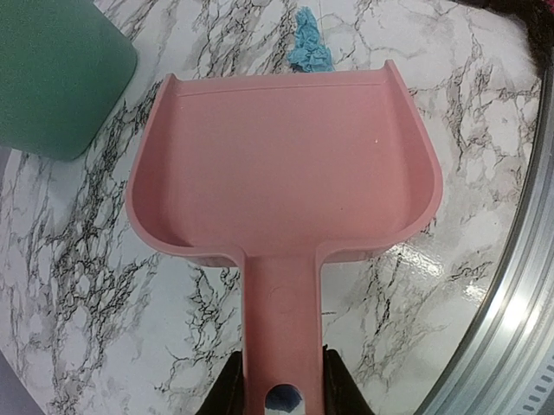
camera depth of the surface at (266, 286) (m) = 0.092
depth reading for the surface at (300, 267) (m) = 0.094
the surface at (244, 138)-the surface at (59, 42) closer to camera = surface at (244, 138)
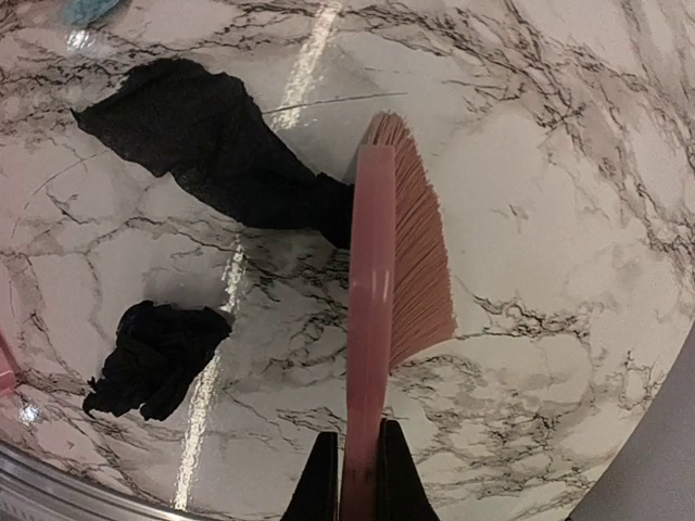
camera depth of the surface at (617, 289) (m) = 0.201
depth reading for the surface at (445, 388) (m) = 0.201
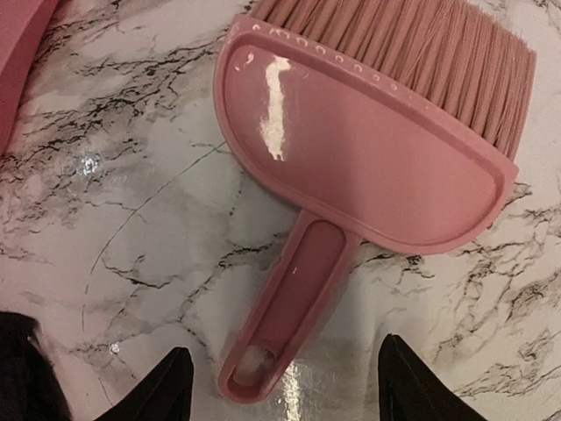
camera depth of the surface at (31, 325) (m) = 0.111
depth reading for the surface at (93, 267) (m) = 0.108
